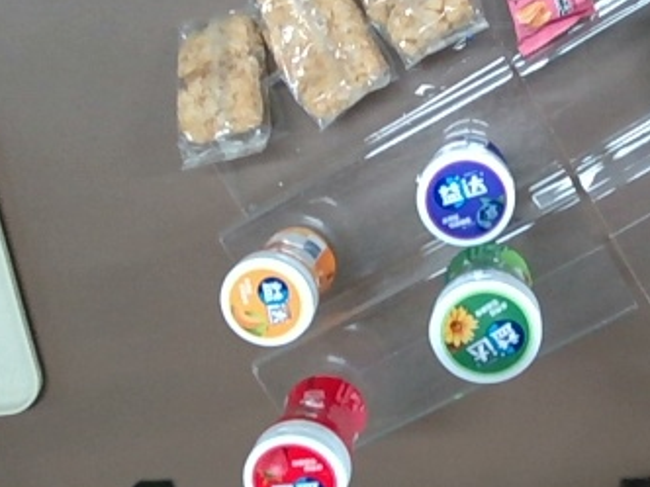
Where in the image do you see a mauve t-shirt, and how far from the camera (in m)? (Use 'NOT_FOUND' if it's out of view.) NOT_FOUND
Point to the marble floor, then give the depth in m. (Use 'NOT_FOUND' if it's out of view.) NOT_FOUND
